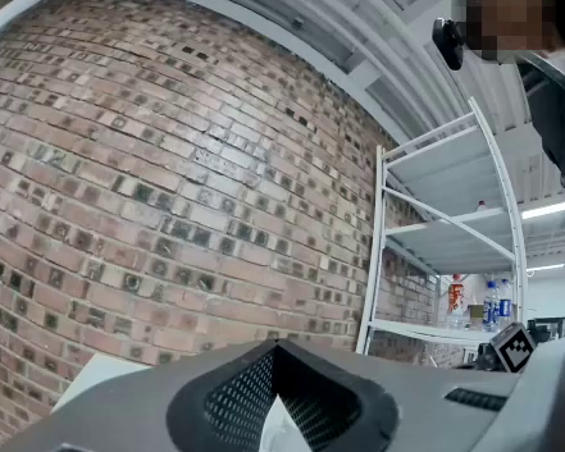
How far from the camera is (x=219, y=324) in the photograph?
519mm

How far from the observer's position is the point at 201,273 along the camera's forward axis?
1.730ft

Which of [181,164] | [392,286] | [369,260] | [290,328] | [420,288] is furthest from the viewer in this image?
[420,288]

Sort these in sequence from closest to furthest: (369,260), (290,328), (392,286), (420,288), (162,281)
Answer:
(162,281), (290,328), (369,260), (392,286), (420,288)

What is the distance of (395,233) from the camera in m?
0.864

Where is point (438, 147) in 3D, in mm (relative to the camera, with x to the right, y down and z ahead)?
(790, -405, 797)

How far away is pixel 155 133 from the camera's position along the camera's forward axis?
0.531 m

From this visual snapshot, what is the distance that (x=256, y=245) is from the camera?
636 mm

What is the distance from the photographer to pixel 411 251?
1009mm

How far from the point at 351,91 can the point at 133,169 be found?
143.0 cm

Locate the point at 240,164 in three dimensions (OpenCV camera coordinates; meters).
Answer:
(-0.149, -0.220, 0.664)

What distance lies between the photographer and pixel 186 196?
549 mm

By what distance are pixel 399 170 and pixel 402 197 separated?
1.006 ft

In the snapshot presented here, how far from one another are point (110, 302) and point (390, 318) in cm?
125.5

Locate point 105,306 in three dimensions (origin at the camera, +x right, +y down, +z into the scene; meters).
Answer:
(-0.466, 0.208, 0.374)

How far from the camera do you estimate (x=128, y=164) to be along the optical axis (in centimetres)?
47.5

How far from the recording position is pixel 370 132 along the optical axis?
1.205m

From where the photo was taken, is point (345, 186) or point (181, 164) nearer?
point (181, 164)

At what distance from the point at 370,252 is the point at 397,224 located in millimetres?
414

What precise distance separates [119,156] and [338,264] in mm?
893

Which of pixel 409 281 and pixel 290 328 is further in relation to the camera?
pixel 409 281

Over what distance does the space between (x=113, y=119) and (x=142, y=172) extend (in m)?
0.232

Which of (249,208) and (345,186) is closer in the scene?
(249,208)
